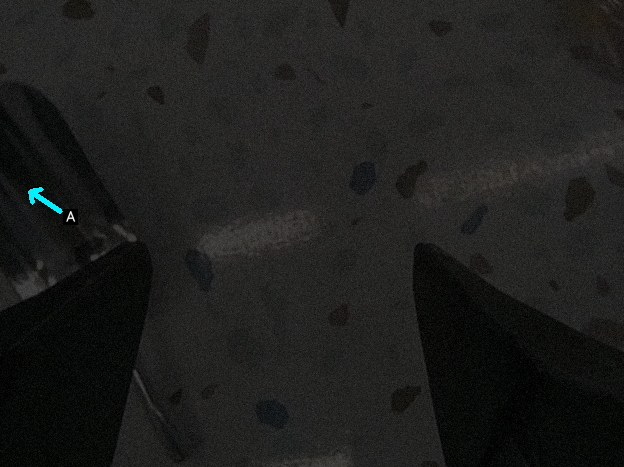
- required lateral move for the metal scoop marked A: Left.
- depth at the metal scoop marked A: 24.8 cm.
